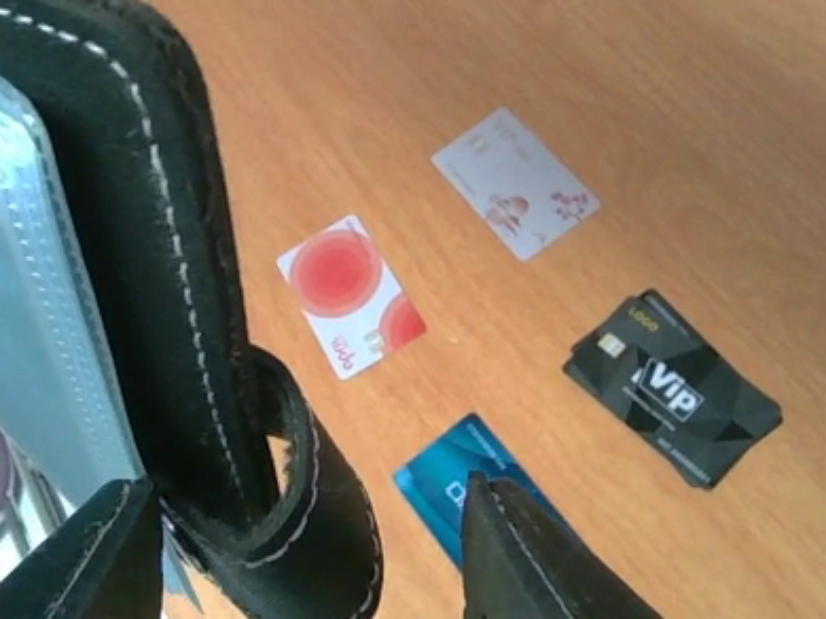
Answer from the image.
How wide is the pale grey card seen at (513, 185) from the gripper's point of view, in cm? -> 5.6cm
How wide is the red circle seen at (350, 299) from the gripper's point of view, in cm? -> 4.9cm
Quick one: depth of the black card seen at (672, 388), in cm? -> 39.7cm
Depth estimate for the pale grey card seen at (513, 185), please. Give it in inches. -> 18.4in
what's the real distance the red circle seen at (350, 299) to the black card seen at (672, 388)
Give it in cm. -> 16.9cm
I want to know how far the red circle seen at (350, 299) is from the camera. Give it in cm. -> 46.4cm
